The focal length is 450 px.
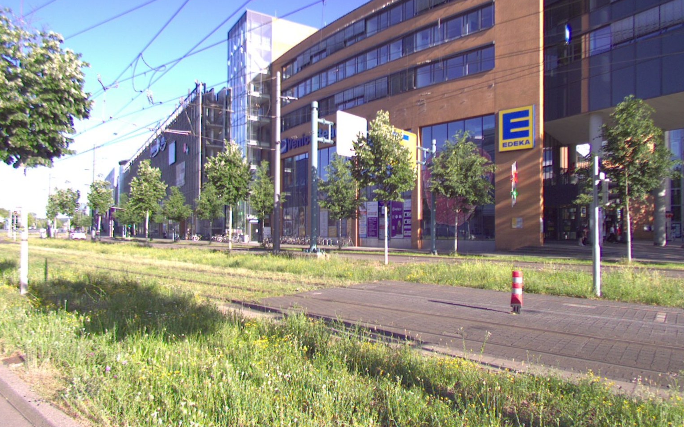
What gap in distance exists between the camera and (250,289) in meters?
11.7

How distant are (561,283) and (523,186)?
68.1ft

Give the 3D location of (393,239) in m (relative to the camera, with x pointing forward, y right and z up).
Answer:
(40.81, 4.70, -2.31)

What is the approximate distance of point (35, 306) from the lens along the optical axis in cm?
755

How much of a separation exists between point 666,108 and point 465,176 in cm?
1568

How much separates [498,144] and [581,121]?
7213mm

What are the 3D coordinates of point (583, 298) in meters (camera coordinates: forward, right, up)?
(10.86, 5.86, -2.01)

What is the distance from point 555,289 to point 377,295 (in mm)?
4915

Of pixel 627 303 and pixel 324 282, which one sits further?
pixel 324 282

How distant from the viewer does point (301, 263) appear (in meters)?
20.1

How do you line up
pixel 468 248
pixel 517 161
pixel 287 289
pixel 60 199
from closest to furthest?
pixel 287 289, pixel 517 161, pixel 468 248, pixel 60 199

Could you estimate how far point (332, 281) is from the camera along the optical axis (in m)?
14.0

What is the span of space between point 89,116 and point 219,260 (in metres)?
12.4

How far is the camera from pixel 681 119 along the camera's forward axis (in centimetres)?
3423

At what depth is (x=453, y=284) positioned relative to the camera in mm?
13269

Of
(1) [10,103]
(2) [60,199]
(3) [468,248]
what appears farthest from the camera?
(2) [60,199]

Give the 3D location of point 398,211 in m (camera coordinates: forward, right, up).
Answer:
(40.47, 5.15, 0.20)

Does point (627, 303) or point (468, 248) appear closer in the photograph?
point (627, 303)

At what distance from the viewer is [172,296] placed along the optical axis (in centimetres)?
1015

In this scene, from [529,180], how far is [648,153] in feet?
33.9

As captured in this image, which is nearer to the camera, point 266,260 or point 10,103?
point 10,103

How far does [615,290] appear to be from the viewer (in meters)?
11.1

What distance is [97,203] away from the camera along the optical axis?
132 ft
